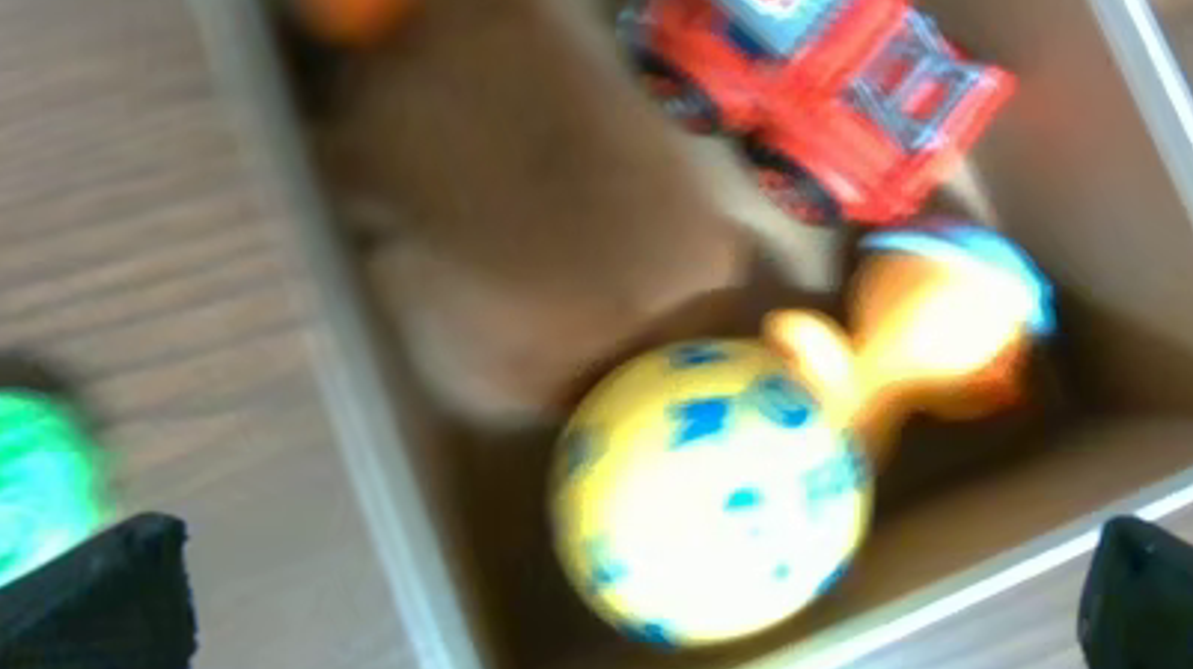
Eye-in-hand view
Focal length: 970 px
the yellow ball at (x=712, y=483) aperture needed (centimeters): 6.3
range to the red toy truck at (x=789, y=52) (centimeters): 23.9
